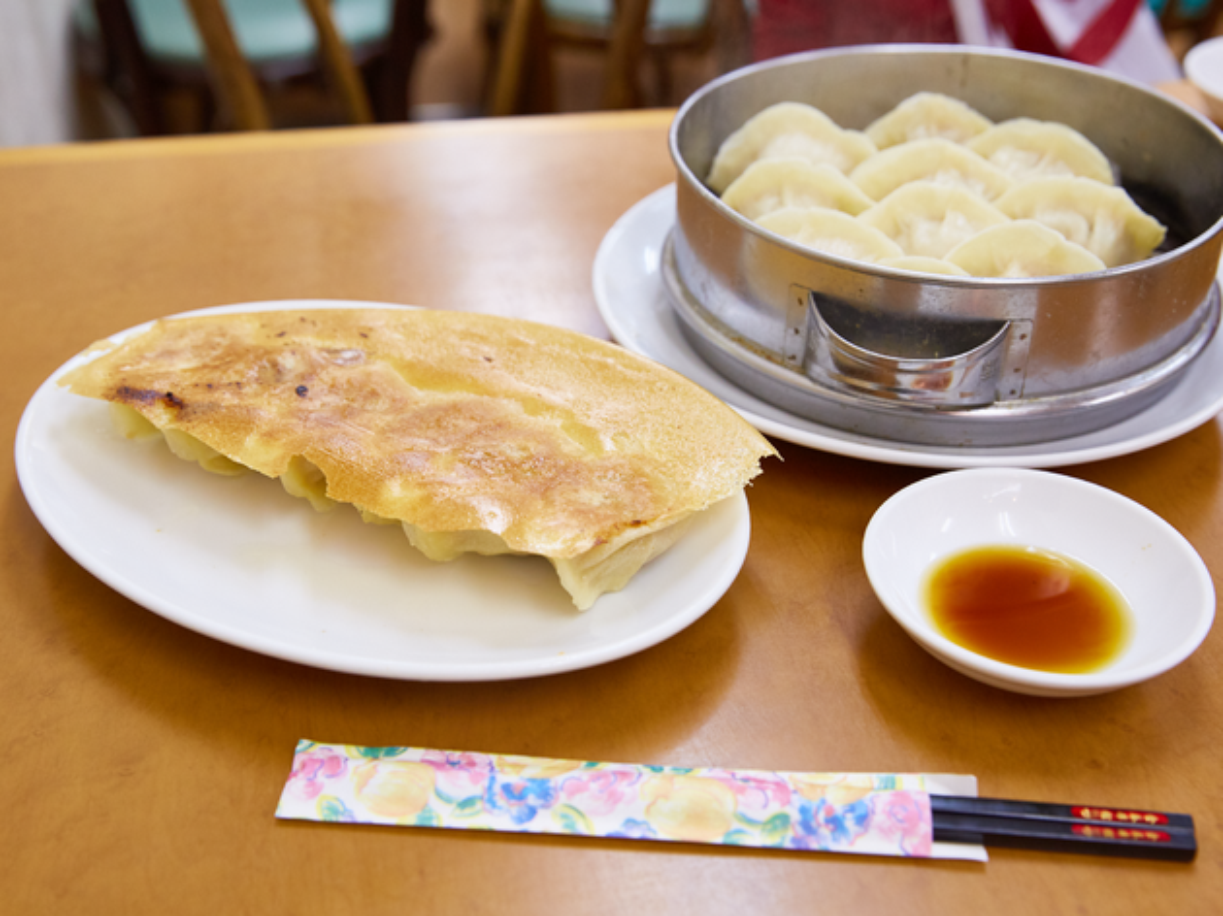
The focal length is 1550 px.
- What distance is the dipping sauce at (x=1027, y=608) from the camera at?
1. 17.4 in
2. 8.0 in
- 1
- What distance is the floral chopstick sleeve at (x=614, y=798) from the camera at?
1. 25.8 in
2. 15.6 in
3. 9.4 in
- 2
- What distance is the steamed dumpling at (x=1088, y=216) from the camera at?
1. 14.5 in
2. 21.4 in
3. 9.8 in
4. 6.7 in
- 2
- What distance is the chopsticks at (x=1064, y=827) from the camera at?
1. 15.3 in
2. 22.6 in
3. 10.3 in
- 1
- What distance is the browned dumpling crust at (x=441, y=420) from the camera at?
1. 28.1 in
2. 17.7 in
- 2
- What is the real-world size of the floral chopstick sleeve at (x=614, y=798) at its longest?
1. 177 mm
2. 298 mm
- 1
